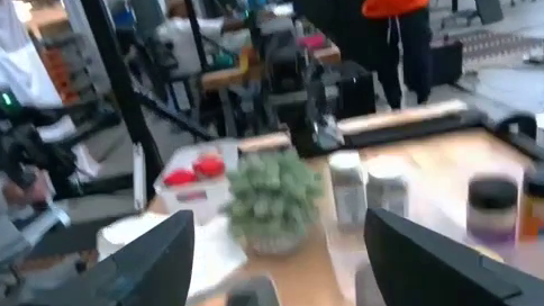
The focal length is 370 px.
* **deeper object, the spot at x=119, y=99 vs the spot at x=124, y=297:** the spot at x=119, y=99
* **deeper object, the spot at x=488, y=2 vs the spot at x=134, y=305:** the spot at x=488, y=2
* **the spot at x=98, y=210/the spot at x=326, y=286 closer to camera:** the spot at x=326, y=286
* **the spot at x=517, y=83 z distance from camera:** 134.2 in
* **distance between the spot at x=124, y=297 and the spot at x=326, y=286:** 17.6 in
